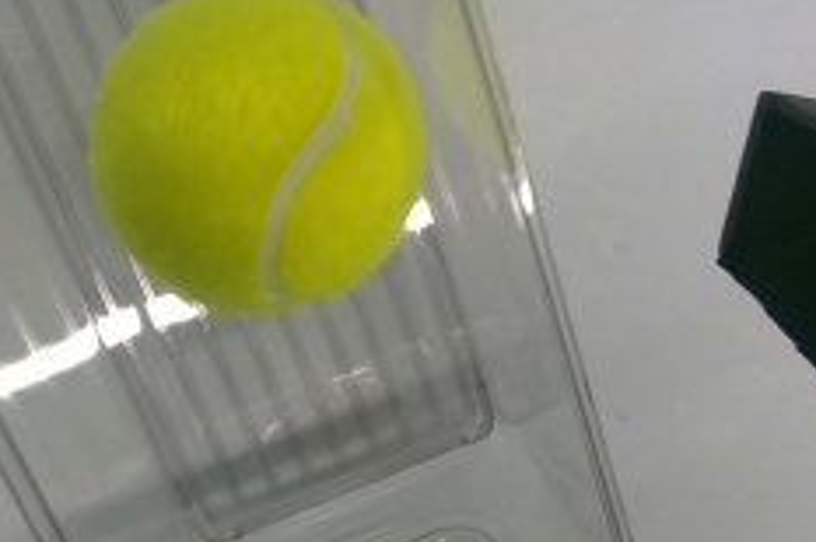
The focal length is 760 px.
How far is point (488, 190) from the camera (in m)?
0.206
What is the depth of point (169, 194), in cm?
12.9
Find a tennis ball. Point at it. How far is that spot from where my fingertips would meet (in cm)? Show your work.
Where the fingertips would meet: at (352, 131), depth ≈ 10.8 cm
Tennis ball: at (260, 138), depth ≈ 12.6 cm
Ahead = object depth - fingertip depth = 12.6 - 10.8 = 1.8 cm
Right of the fingertips ≈ -1.4 cm
Down from the fingertips ≈ 0.0 cm
Straight-line distance = sqrt(ahead^2 + right^2 + down^2) = sqrt(1.8^2 + (-1.4)^2 + 0.0^2) = 2.3 cm
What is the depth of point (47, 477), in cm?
20.5
